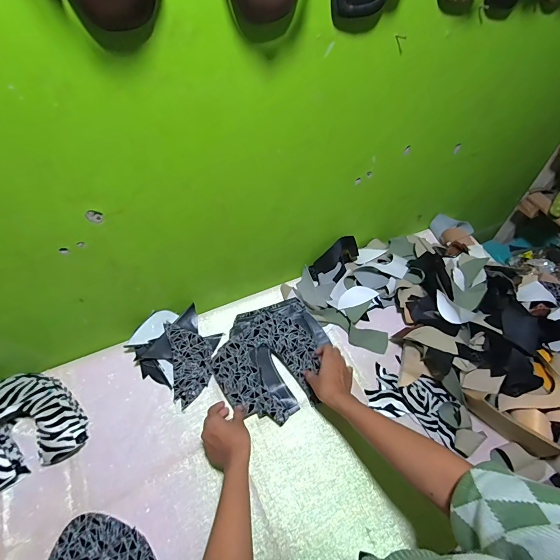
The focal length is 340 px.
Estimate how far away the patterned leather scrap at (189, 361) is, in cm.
69.9
